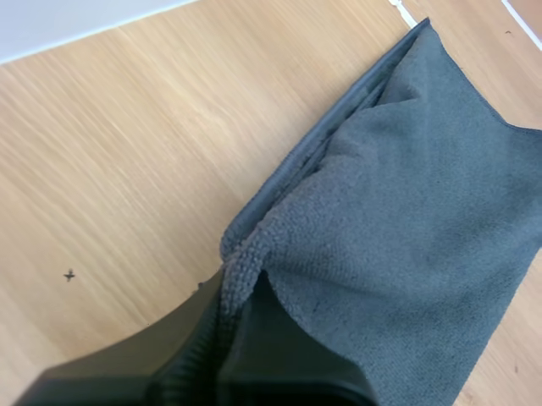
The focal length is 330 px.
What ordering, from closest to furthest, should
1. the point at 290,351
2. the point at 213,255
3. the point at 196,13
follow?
the point at 290,351
the point at 213,255
the point at 196,13

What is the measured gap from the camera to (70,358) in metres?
0.149

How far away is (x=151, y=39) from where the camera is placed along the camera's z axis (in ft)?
0.687

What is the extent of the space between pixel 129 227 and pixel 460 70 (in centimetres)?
30.7

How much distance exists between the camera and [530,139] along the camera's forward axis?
0.299 metres

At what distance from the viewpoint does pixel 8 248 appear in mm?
153

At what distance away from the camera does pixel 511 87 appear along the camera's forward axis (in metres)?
0.334

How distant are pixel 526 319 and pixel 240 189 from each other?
0.239 metres

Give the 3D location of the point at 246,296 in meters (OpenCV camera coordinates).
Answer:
(-0.010, 0.031, 0.107)

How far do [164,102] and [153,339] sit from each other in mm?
164

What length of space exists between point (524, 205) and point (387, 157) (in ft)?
0.435

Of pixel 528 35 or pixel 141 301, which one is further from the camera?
pixel 528 35

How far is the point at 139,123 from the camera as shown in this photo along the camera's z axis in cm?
19.1

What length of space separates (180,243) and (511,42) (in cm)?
40.9

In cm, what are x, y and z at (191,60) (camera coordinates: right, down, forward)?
(-5.6, -9.3, 21.5)

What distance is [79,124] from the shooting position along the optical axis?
0.180 metres

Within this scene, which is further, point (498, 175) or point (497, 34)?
point (497, 34)

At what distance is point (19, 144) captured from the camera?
0.547 feet

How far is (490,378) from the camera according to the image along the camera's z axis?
0.224 meters

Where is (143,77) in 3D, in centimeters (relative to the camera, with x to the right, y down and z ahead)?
(-8.2, -7.6, 20.0)

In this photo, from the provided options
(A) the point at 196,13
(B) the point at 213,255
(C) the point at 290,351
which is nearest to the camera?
(C) the point at 290,351

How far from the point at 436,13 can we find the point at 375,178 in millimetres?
228

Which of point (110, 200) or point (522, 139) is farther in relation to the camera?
point (522, 139)
